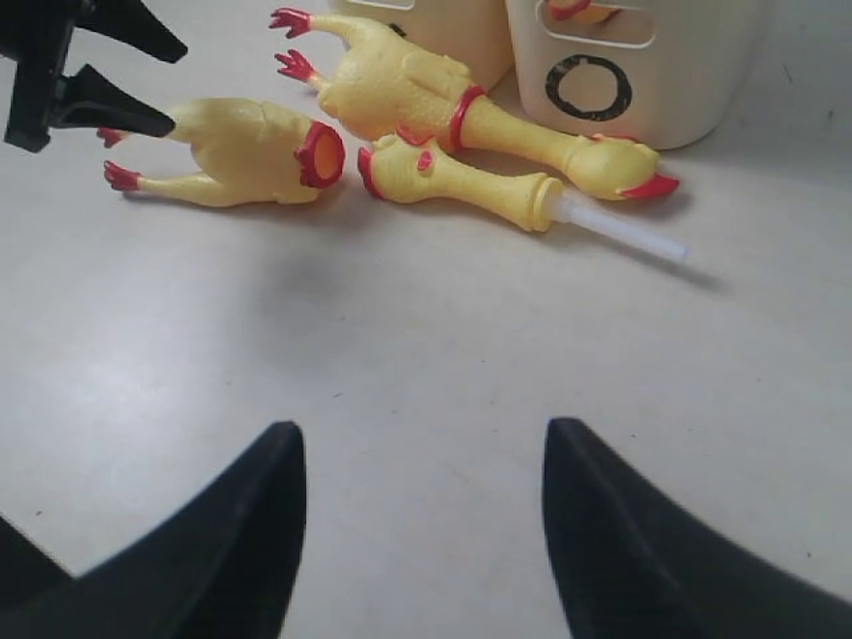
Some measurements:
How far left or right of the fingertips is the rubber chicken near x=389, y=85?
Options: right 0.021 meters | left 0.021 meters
left 0.021 meters

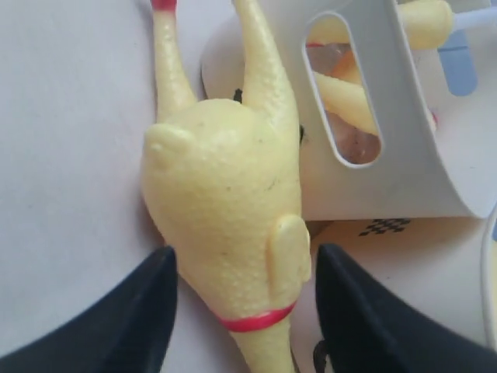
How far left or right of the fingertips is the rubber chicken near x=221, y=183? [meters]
left 0.010 meters

